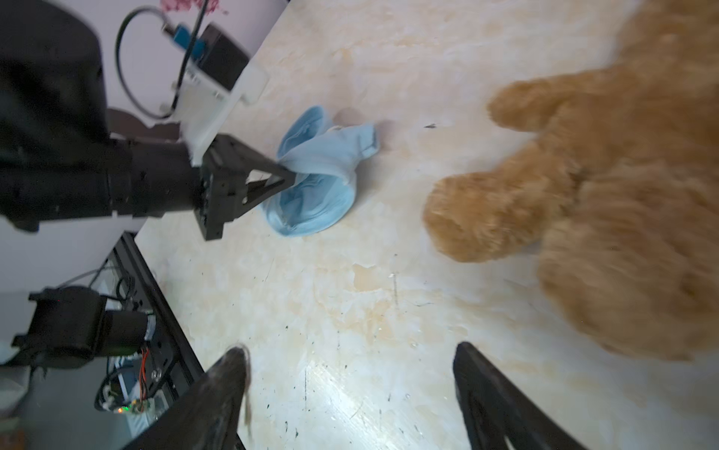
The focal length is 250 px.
- My fingers need to get to the teddy bear at 607,188. Left or right, up or down, forward or back, by how much each?
- 14.2 centimetres right, 3.8 centimetres up, 6.4 centimetres forward.
